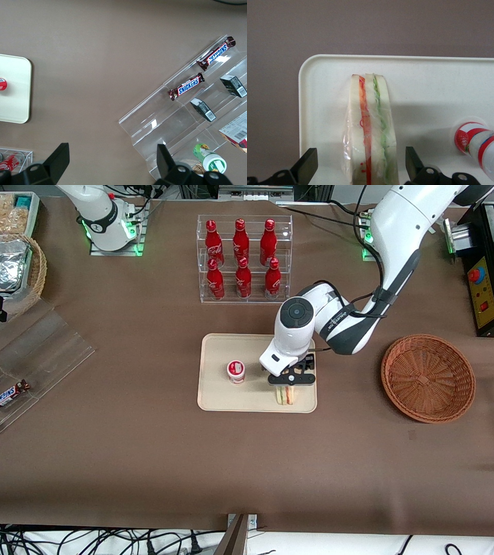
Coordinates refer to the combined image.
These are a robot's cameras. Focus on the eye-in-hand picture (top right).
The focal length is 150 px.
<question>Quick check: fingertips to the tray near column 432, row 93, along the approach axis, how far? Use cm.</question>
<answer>6.4</answer>
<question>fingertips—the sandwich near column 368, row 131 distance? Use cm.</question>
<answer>2.1</answer>
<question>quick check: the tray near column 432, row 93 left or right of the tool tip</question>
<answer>right</answer>
